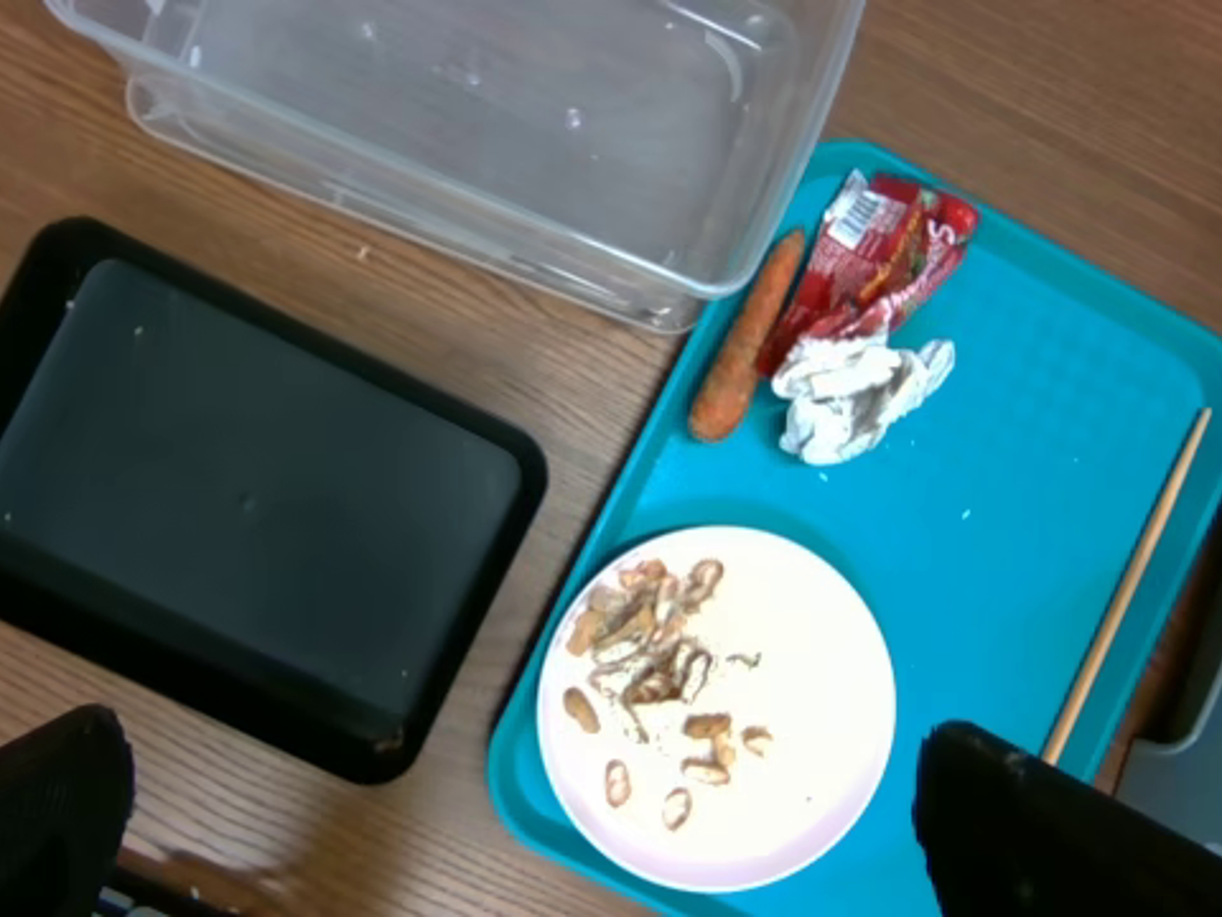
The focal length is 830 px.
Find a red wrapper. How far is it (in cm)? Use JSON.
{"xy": [894, 230], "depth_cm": 44.0}
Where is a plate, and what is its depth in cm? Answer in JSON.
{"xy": [787, 612], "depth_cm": 43.4}
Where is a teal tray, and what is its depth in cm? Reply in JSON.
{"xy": [978, 520], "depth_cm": 45.5}
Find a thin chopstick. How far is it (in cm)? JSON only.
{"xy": [1200, 424], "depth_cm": 46.3}
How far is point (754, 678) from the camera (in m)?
0.43
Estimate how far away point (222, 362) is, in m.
0.42
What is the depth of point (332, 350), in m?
0.43
